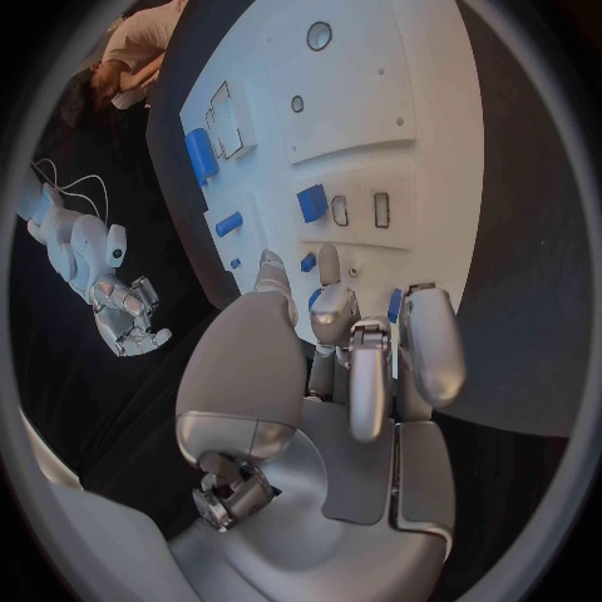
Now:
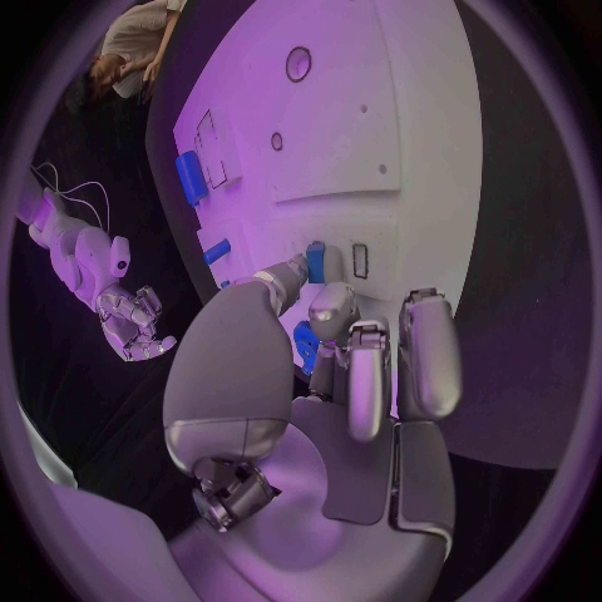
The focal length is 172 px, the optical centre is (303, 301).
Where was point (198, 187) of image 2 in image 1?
[208, 163]
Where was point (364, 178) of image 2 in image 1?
[383, 130]
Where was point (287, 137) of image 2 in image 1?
[308, 99]
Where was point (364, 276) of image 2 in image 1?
[385, 225]
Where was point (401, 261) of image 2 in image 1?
[420, 208]
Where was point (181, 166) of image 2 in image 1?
[190, 143]
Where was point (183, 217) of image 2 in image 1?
[188, 203]
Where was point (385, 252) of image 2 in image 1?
[405, 199]
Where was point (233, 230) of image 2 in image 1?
[246, 202]
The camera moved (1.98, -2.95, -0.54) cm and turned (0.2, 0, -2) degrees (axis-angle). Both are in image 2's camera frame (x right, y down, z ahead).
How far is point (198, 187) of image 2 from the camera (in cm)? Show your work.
Match in image 1: (208, 163)
Lens distortion: too large to triangulate
Depth by eye ~ 18.5 cm
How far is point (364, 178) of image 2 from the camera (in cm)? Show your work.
Match in image 1: (383, 130)
Lens distortion: too large to triangulate
Depth by eye ~ 9.2 cm
